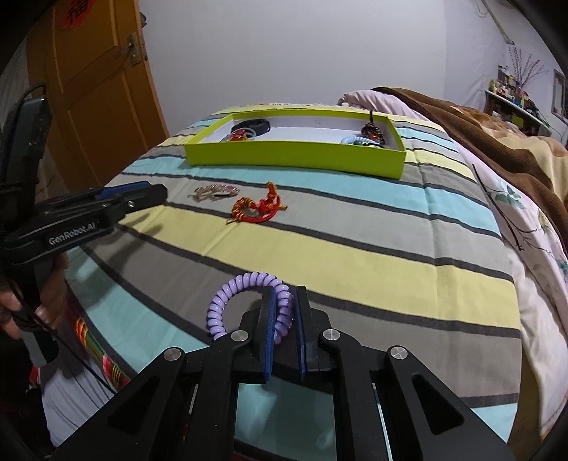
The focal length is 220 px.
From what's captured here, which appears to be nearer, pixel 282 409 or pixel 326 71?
pixel 282 409

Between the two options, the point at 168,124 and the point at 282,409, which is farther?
the point at 168,124

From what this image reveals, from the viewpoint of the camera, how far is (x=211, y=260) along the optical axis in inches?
6.26

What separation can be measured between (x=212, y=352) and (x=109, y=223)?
9.7 cm

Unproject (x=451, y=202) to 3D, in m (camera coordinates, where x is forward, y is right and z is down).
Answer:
(0.174, 0.174, -0.037)

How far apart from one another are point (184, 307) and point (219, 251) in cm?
5.2

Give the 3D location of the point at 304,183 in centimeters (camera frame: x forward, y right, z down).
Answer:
(21.8, 2.2, -5.6)

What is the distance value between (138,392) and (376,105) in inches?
29.79

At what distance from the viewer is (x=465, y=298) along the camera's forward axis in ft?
0.357

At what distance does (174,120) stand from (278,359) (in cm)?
151.7

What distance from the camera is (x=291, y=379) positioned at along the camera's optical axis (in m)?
0.097

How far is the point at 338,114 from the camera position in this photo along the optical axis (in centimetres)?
30.6

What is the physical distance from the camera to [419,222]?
0.165 metres

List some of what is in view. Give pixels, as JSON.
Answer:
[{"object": "orange door", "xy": [96, 89]}, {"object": "purple coil hair tie", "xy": [231, 287]}]

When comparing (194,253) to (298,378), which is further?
(194,253)

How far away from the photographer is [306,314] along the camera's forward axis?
0.303 ft

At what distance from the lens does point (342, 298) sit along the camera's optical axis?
12.9cm

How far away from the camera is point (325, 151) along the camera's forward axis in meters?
0.214
